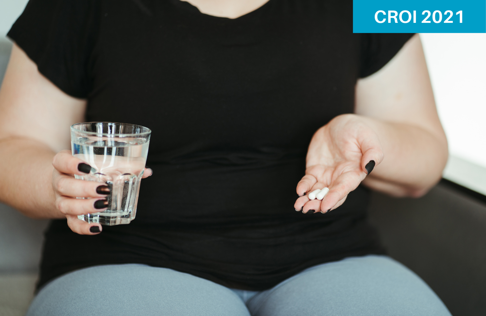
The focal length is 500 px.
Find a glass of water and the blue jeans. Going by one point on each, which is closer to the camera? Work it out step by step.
Glass of water: at (112, 165), depth ≈ 48.9 cm
Blue jeans: at (216, 299), depth ≈ 55.2 cm
Compare the depths: 48.9 < 55.2
Closer to the camera: glass of water
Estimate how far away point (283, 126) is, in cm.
65.7
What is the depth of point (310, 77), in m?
0.657
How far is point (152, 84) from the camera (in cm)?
63.3
